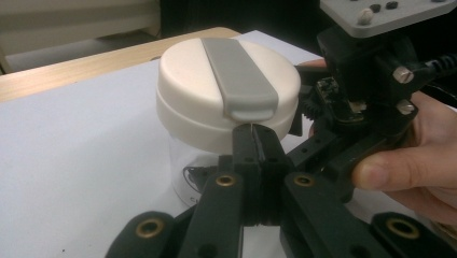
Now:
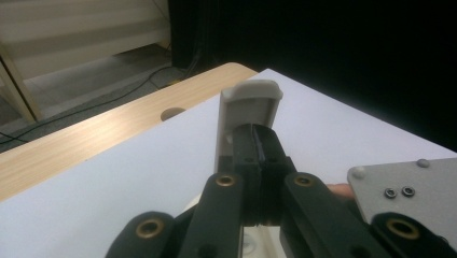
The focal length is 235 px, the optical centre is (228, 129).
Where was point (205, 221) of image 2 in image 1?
on the gripper
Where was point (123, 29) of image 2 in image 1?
[111, 11]
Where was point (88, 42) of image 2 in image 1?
[75, 21]
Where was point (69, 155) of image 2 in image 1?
[54, 85]
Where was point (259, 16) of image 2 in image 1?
out of view
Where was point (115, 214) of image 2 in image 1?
[101, 124]
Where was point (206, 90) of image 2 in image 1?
hidden
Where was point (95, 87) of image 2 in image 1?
hidden
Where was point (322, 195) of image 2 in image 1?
on the gripper
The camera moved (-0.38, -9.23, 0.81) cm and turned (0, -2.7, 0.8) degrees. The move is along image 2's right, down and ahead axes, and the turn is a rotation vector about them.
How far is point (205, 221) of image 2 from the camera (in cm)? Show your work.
Match in image 1: it moves with the camera, so can't triangulate
Depth by eye ≈ 5.6 cm
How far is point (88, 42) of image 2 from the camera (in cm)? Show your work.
Match in image 1: (75, 21)
Lens distortion: small
With the camera's turn undone = (75, 21) rotated by (0, 2.7, -0.8) degrees = (89, 26)
Parallax in y = 26 - 42 = -16 px
Pixels from centre = 26 - 129 = -103 px
Depth = (focal length × move down - pixels from centre × move ahead) / parallax = (235 × (-9.23) - (-103) × 0.81) / (-16) = (-2169.05 - (-83.43)) / (-16) = -2085.62 / (-16) = 130.4 cm
